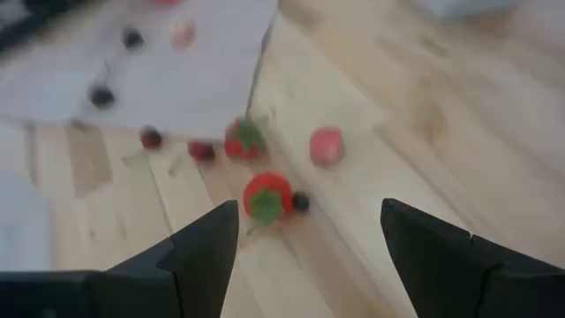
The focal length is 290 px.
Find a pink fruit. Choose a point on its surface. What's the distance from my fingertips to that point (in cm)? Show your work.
Where the fingertips would meet: pixel (311, 209), depth ≈ 10.9 cm
Pink fruit: pixel (327, 140), depth ≈ 23.7 cm
Forward = object depth - fingertip depth = 23.7 - 10.9 = 12.8 cm
Right of the fingertips ≈ 2.5 cm
Down from the fingertips ≈ -3.5 cm
Straight-line distance = √(forward² + right² + down²) = √(12.8² + 2.5² + (-3.5)²) = 13.5 cm
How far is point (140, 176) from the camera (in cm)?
29.6
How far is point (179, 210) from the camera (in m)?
0.266
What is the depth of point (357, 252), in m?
0.211
